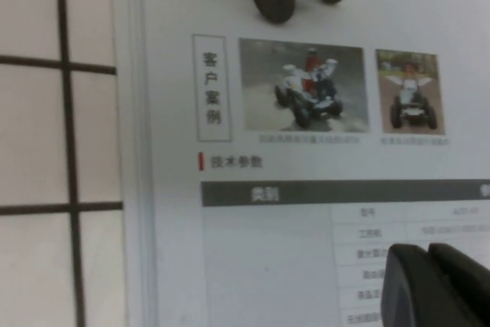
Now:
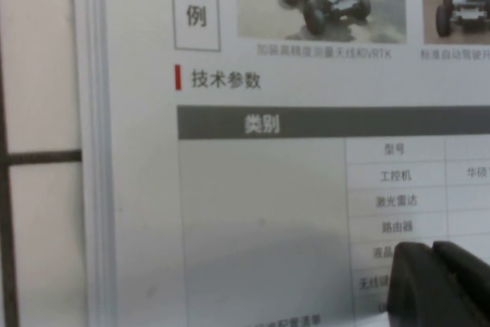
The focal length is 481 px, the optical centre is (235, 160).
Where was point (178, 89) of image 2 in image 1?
[201, 169]
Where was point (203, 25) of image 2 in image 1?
[218, 123]
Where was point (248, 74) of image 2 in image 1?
[253, 157]
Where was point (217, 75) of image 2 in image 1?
[229, 158]
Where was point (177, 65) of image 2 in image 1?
[200, 153]
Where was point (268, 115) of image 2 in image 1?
[269, 187]
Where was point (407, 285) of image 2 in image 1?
on the gripper
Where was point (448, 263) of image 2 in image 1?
on the gripper
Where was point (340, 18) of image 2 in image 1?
[321, 114]
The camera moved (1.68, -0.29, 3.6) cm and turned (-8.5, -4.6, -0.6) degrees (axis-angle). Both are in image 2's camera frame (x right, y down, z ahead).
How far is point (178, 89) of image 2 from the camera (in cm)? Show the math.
In image 1: (201, 169)
Lens distortion: small
With the camera's turn undone = (201, 169) rotated by (8.5, 4.6, 0.6) degrees = (240, 97)
Shift in x = 240 - 178 = 62 px
Pixels from centre = 240 - 235 = 5 px
Depth = (focal length * move right - pixels from centre * move ahead) / shift = (481 * 1.68 - 5 * 3.6) / 62 = (808.08 - 18) / 62 = 790.08 / 62 = 12.7 cm
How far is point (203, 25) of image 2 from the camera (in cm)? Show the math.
In image 1: (218, 123)
Lens distortion: small
With the camera's turn undone = (218, 123) rotated by (8.5, 4.6, 0.6) degrees = (258, 50)
Shift in x = 258 - 203 = 55 px
Pixels from centre = 258 - 235 = 23 px
Depth = (focal length * move right - pixels from centre * move ahead) / shift = (481 * 1.68 - 23 * 3.6) / 55 = (808.08 - 82.8) / 55 = 725.28 / 55 = 13.2 cm
